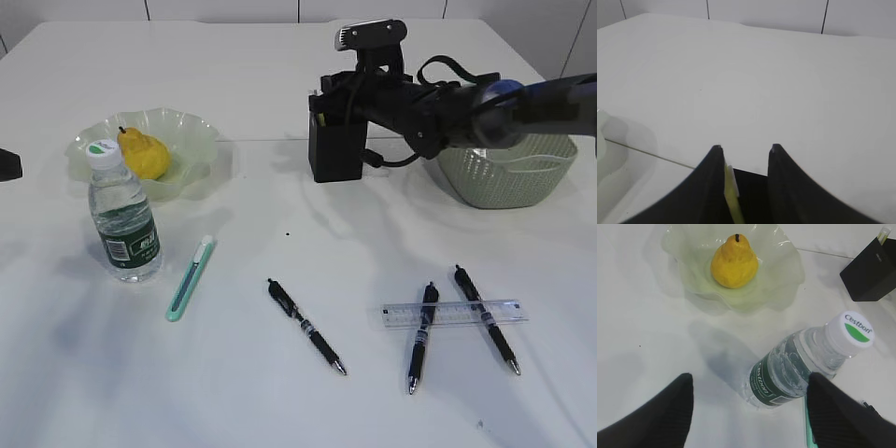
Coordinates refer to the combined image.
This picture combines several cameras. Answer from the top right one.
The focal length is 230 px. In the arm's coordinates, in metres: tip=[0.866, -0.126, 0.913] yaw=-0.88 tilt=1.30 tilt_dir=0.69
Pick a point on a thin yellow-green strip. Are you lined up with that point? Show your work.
Thin yellow-green strip: pixel (732, 191)
Where the gripper would land, going straight down: (744, 218)
Gap right in the picture ~ -0.009 m
Gap up in the picture ~ 0.010 m
Picture right, in the arm's axes = (cos(yaw), sin(yaw)) = (cos(-0.88), sin(-0.88)) = (0.637, -0.771)
Picture up, in the arm's axes = (-sin(yaw), cos(yaw)) = (0.771, 0.637)
Move = gap right * picture right + gap up * picture up = -0.009 * (0.637, -0.771) + 0.010 * (0.771, 0.637) = (0.002, 0.013) m
Target = tip + move = (0.866, -0.126) + (0.002, 0.013) = (0.868, -0.113) m
Distance to move = sqrt(0.002**2 + 0.013**2) = 0.013 m
Lined up (within 0.02 m)? 0.013 < 0.02, so yes
